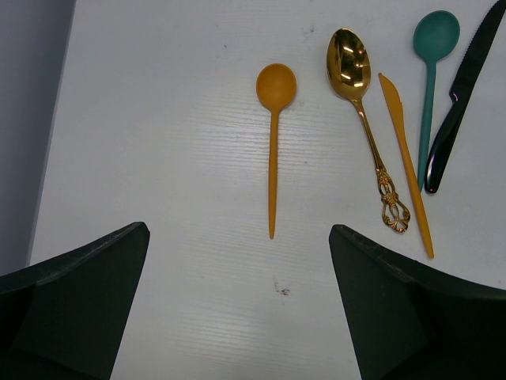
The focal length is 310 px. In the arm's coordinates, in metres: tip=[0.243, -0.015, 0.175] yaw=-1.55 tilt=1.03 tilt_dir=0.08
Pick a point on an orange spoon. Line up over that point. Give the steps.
Orange spoon: pixel (273, 151)
Where the gripper would land: (262, 236)
Error right in the picture: about 0.012 m
Error up in the picture: about 0.085 m
Picture right, in the arm's axes = (cos(yaw), sin(yaw)) = (cos(-1.55), sin(-1.55)) = (0.021, -1.000)
Picture up, in the arm's axes = (-sin(yaw), cos(yaw)) = (1.000, 0.021)
Move = error right * picture right + error up * picture up = 0.012 * (0.021, -1.000) + 0.085 * (1.000, 0.021) = (0.085, -0.010) m
New position = tip + move = (0.243, -0.015) + (0.085, -0.010) = (0.328, -0.025) m
Distance to move = sqrt(0.085^2 + (-0.010)^2) = 0.086 m
Lined up to begin with (within 0.02 m)? 0.086 >= 0.02, so no
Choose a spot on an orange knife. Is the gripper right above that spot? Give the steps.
Orange knife: pixel (402, 151)
Where the gripper would land: (262, 236)
Error right in the picture: about 0.138 m
Error up in the picture: about 0.081 m
Picture right, in the arm's axes = (cos(yaw), sin(yaw)) = (cos(-1.55), sin(-1.55)) = (0.021, -1.000)
Picture up, in the arm's axes = (-sin(yaw), cos(yaw)) = (1.000, 0.021)
Move = error right * picture right + error up * picture up = 0.138 * (0.021, -1.000) + 0.081 * (1.000, 0.021) = (0.084, -0.136) m
New position = tip + move = (0.243, -0.015) + (0.084, -0.136) = (0.327, -0.151) m
Distance to move = sqrt(0.084^2 + (-0.136)^2) = 0.160 m
Lined up (within 0.02 m)? 0.160 >= 0.02, so no
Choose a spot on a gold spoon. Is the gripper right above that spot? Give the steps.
Gold spoon: pixel (349, 59)
Where the gripper would land: (262, 236)
Error right in the picture: about 0.086 m
Error up in the picture: about 0.167 m
Picture right, in the arm's axes = (cos(yaw), sin(yaw)) = (cos(-1.55), sin(-1.55)) = (0.021, -1.000)
Picture up, in the arm's axes = (-sin(yaw), cos(yaw)) = (1.000, 0.021)
Move = error right * picture right + error up * picture up = 0.086 * (0.021, -1.000) + 0.167 * (1.000, 0.021) = (0.169, -0.082) m
New position = tip + move = (0.243, -0.015) + (0.169, -0.082) = (0.412, -0.097) m
Distance to move = sqrt(0.169^2 + (-0.082)^2) = 0.188 m
Lined up (within 0.02 m)? 0.188 >= 0.02, so no
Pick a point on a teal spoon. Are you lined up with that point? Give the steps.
Teal spoon: pixel (436, 36)
Where the gripper would land: (262, 236)
Error right in the picture: about 0.172 m
Error up in the picture: about 0.190 m
Picture right, in the arm's axes = (cos(yaw), sin(yaw)) = (cos(-1.55), sin(-1.55)) = (0.021, -1.000)
Picture up, in the arm's axes = (-sin(yaw), cos(yaw)) = (1.000, 0.021)
Move = error right * picture right + error up * picture up = 0.172 * (0.021, -1.000) + 0.190 * (1.000, 0.021) = (0.194, -0.168) m
New position = tip + move = (0.243, -0.015) + (0.194, -0.168) = (0.437, -0.183) m
Distance to move = sqrt(0.194^2 + (-0.168)^2) = 0.257 m
Lined up (within 0.02 m)? 0.257 >= 0.02, so no
